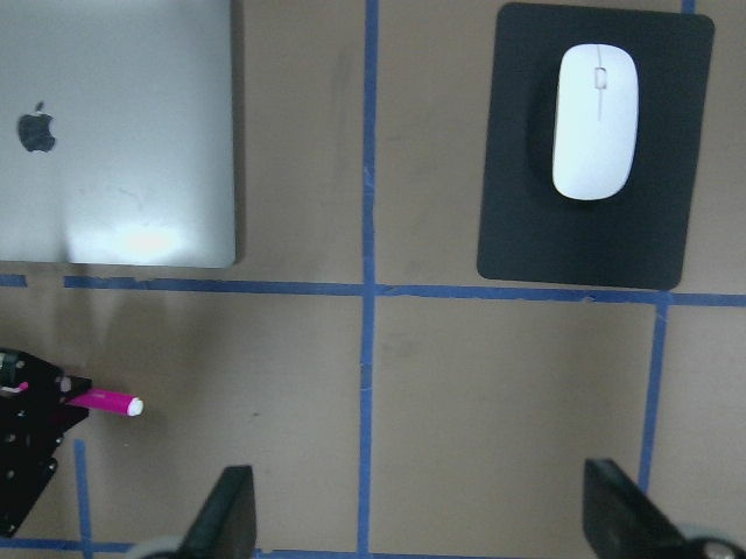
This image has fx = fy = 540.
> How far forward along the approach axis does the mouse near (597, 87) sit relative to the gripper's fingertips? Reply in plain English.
Along the tool axis, the mouse near (597, 87) sits beyond the tool tip by 24.3 cm.
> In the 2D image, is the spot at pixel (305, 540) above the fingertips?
No.
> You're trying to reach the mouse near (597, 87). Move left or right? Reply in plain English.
The lateral correction needed for the mouse near (597, 87) is to the right.
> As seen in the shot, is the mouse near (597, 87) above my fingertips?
Yes.
